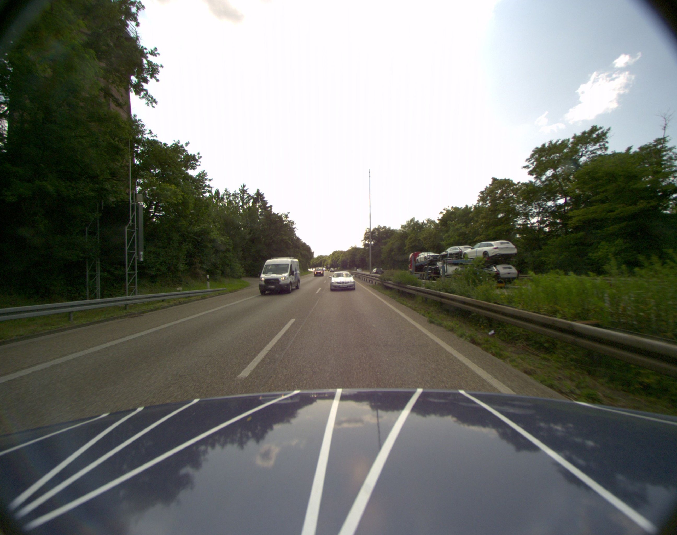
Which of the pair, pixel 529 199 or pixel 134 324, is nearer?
pixel 134 324

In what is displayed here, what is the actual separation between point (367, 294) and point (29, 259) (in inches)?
573

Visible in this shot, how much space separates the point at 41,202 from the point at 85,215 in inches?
101

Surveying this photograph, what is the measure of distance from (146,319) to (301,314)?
5.88 m

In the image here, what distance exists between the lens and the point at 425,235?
1808 inches

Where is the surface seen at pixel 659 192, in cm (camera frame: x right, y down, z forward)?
(2022, -493, 1505)

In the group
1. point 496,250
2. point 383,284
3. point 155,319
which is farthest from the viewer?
point 496,250

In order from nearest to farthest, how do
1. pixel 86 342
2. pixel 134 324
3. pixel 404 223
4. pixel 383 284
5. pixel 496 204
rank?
pixel 86 342
pixel 134 324
pixel 383 284
pixel 496 204
pixel 404 223

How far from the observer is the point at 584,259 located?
19630 mm

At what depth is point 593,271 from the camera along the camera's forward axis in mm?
19355

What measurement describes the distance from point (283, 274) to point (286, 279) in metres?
0.52

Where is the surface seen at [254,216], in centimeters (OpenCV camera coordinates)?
(-1464, -915, 4070)

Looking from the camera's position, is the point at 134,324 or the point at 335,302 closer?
the point at 134,324

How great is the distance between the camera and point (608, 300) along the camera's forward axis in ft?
12.8

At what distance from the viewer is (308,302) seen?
11.8 metres

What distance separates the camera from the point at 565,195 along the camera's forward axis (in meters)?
22.6

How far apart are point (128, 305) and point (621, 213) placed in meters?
27.2

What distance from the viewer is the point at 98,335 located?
268 inches

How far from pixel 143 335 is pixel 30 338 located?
2.81 meters

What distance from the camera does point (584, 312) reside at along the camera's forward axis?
3958 millimetres

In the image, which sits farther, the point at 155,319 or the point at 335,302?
the point at 335,302

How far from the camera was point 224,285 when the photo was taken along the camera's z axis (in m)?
21.6

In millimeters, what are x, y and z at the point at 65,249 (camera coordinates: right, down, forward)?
(-11409, -839, 9889)
